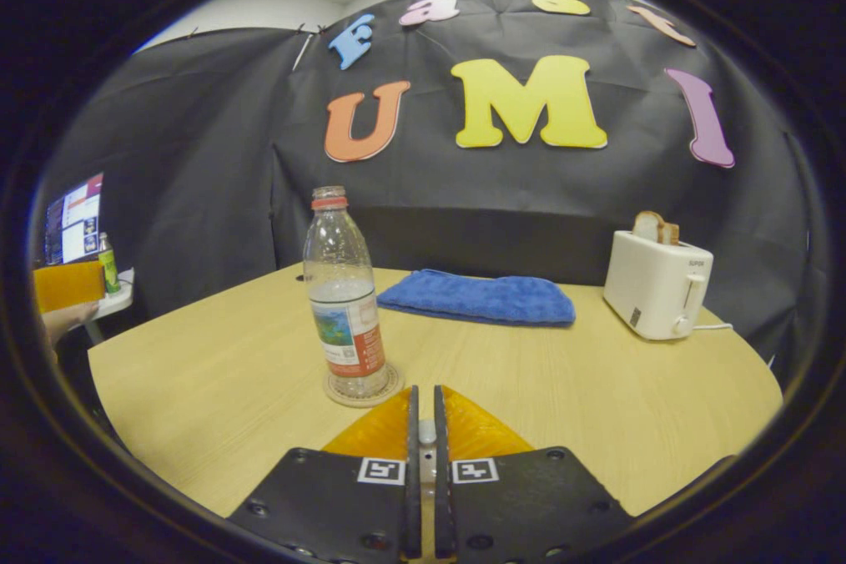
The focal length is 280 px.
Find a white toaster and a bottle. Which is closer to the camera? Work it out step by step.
White toaster: at (657, 273), depth ~ 31.0 cm
Bottle: at (338, 273), depth ~ 21.9 cm
Compare the depths: 21.9 < 31.0
Answer: bottle
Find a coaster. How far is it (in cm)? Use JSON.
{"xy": [394, 383], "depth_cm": 28.4}
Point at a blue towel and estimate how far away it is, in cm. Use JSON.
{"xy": [512, 299], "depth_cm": 46.9}
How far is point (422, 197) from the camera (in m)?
0.736
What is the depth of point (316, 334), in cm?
40.1
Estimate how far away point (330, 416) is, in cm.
23.0
